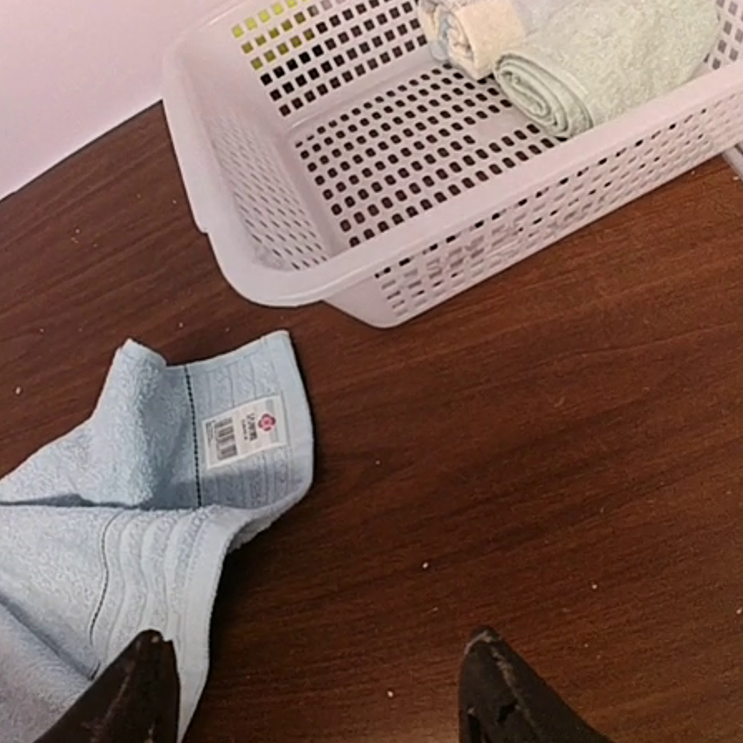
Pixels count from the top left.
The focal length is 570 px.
Reply with right or left: which side of the white basket @ <361, 178> is the sage-green towel @ <635, 37> on in the image? -> Right.
In which horizontal direction in the image must the white label be moved to line up with the gripper? -> Right.
To get the white label onto the sage-green towel @ <635, 37>, is the required image direction down or up? -> Up.
